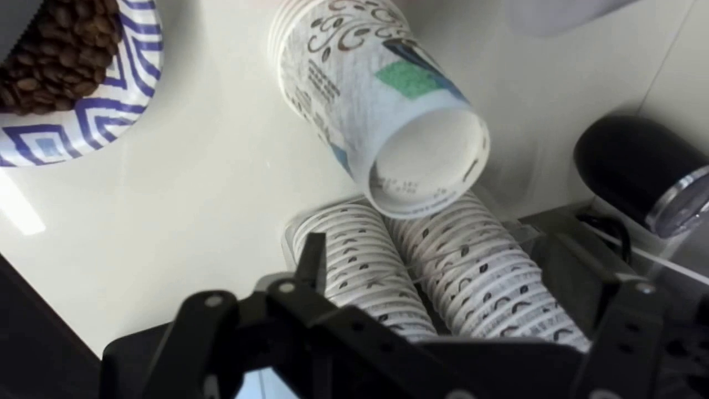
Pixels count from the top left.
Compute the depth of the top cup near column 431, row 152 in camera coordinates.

~18.4 centimetres

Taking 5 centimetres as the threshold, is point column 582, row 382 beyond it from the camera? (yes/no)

yes

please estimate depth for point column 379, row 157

~17.4 centimetres

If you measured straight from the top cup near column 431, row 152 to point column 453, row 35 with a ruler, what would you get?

~15.6 centimetres

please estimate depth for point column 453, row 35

~29.8 centimetres

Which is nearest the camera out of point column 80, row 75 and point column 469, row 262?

point column 80, row 75

